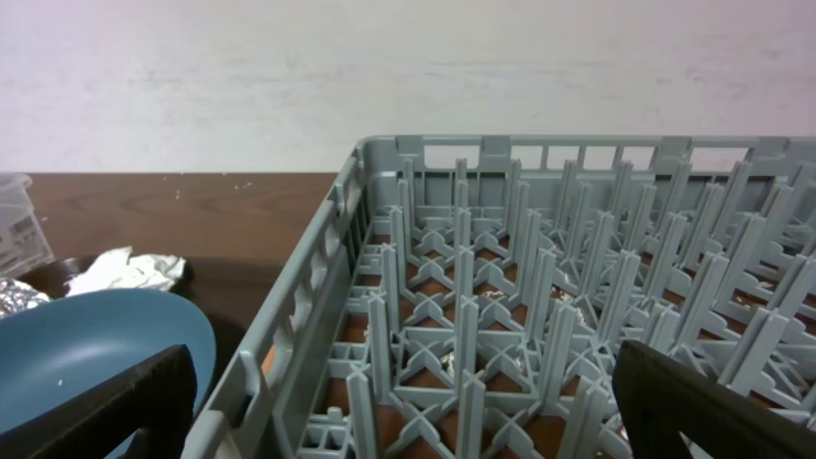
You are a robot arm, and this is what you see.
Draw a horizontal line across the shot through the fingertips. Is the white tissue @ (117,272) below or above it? above
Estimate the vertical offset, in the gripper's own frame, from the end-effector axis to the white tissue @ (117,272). down 125 mm
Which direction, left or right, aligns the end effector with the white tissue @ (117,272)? left
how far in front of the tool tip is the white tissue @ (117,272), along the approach about 256 mm
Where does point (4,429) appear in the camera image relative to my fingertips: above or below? below
